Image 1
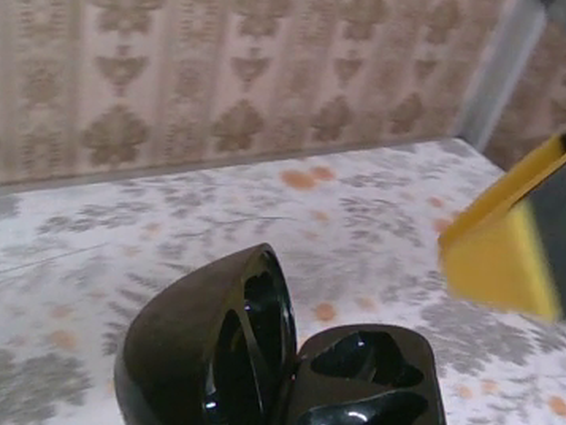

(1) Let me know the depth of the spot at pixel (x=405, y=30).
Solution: 783 millimeters
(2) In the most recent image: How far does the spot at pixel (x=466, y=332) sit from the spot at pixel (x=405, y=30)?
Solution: 406 millimeters
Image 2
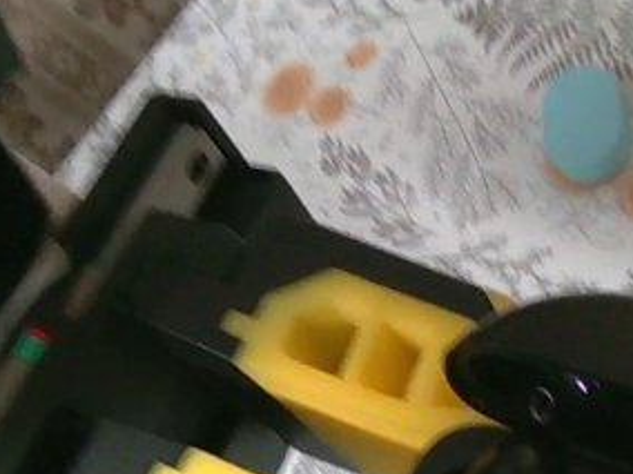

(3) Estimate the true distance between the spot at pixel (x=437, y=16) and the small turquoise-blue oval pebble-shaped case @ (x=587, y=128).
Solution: 155 millimeters
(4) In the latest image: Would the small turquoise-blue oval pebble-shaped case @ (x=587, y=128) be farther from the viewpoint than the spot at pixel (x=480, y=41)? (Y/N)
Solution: N
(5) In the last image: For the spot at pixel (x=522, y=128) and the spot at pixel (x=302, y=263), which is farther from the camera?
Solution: the spot at pixel (x=522, y=128)
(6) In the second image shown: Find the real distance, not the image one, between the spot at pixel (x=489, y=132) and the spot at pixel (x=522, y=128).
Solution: 20 millimeters
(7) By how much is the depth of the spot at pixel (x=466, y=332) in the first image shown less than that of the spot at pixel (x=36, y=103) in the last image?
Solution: 168 millimeters
